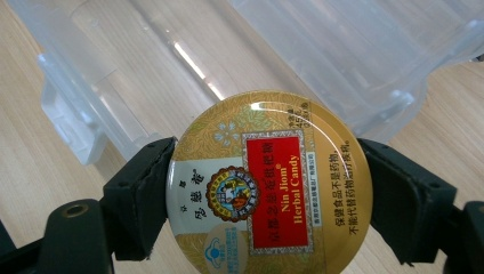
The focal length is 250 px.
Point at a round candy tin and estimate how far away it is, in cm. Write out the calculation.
Pixel: (269, 196)
Edge pixels: (169, 180), (370, 183)
Size in pixels = √((370 − 169)² + (183 − 180)²) = 201 px
Physical size ≈ 5.9 cm
Depth = focal length × physical size / size in pixels = 250 × 5.9 / 201 = 7.3 cm
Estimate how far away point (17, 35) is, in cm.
27.5
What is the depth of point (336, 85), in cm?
27.2
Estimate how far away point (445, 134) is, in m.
0.263
